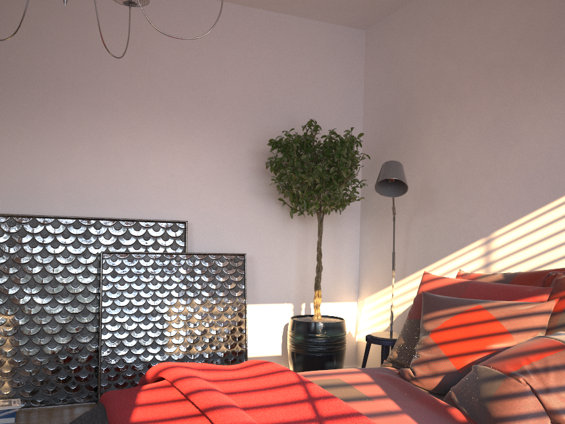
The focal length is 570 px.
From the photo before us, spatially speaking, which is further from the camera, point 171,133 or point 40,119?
point 171,133

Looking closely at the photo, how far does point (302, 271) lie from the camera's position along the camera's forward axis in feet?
15.0

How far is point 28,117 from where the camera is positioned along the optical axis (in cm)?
383

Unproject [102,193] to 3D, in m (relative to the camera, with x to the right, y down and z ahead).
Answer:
(-1.25, -0.13, 3.99)

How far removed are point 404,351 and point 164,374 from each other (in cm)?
125

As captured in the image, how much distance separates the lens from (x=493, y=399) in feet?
5.88

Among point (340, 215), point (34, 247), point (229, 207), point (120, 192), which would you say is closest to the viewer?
point (34, 247)

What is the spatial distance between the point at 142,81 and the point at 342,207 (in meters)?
1.69

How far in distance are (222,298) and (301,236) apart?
0.88 m

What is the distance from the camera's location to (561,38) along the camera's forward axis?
2999 millimetres

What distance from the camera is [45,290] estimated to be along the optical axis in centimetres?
373

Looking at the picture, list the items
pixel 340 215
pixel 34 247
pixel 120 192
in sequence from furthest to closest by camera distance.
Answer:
1. pixel 340 215
2. pixel 120 192
3. pixel 34 247

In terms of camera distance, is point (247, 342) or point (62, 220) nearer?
point (62, 220)

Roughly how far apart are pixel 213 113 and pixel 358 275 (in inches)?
70.3

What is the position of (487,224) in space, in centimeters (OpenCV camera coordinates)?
(124, 8, 342)

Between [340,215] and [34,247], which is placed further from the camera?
[340,215]

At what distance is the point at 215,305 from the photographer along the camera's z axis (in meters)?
4.07

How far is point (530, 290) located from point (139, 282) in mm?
2486

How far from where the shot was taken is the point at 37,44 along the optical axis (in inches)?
152

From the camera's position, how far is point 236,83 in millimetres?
4405

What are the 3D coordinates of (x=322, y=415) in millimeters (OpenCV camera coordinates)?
(119, 611, 1678)

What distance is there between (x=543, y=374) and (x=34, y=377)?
10.2 feet

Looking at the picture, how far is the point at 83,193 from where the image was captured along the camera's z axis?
3.95 m
